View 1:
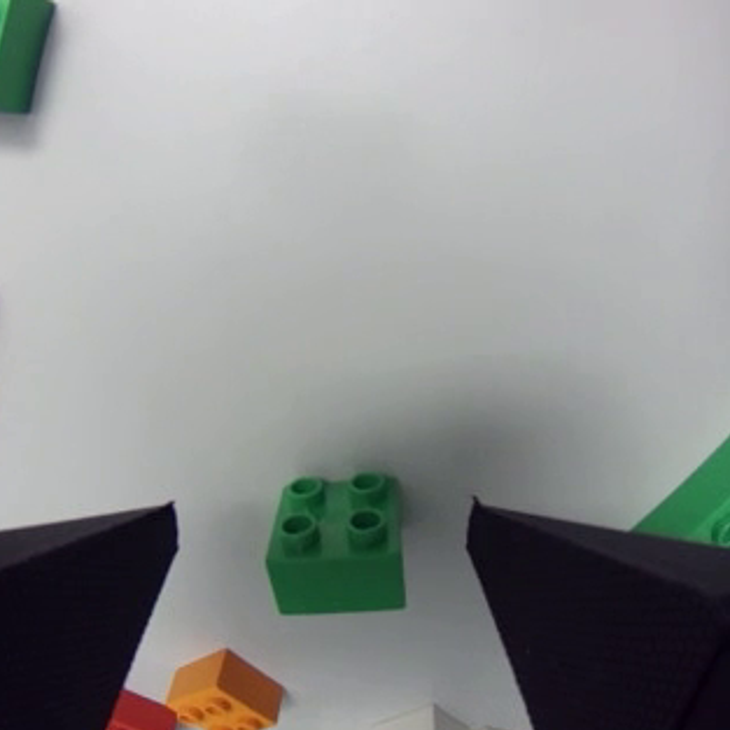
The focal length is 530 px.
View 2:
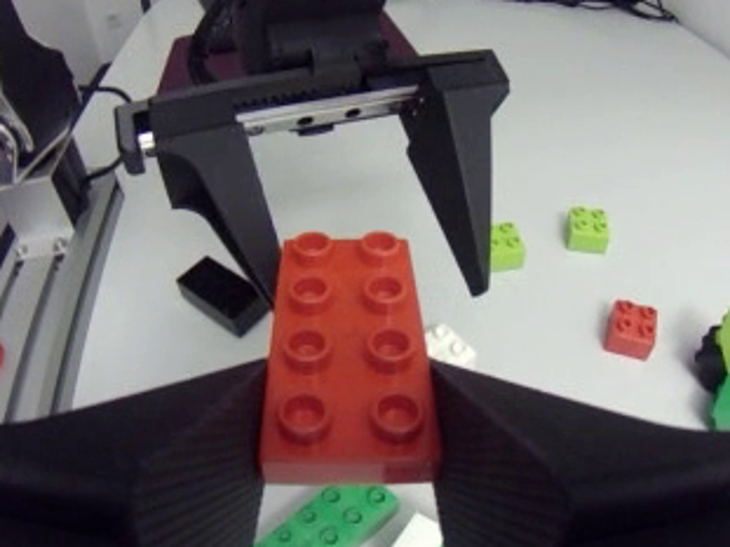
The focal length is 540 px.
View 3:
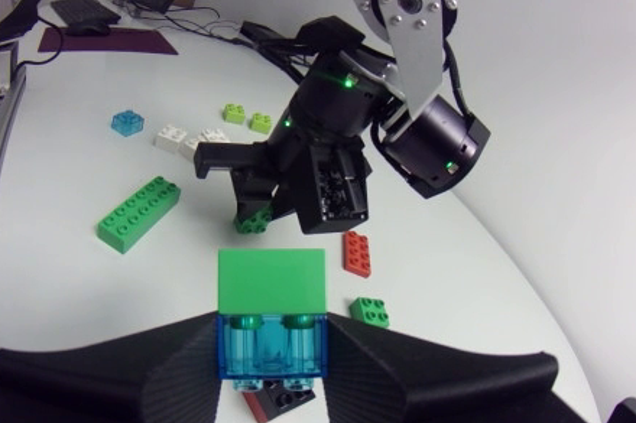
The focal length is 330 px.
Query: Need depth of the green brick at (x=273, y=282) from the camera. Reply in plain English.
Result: Along the camera's viewing axis, the green brick at (x=273, y=282) is 9.6 centimetres out.
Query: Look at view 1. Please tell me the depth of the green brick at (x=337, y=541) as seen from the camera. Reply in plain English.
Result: The z-distance from the camera to the green brick at (x=337, y=541) is 12.0 centimetres.
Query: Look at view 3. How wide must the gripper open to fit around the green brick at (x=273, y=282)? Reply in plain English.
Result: The green brick at (x=273, y=282) is roughly 1.9 centimetres across.
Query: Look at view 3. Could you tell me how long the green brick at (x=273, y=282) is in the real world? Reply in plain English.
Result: The physical length of the green brick at (x=273, y=282) comes to roughly 3.2 centimetres.
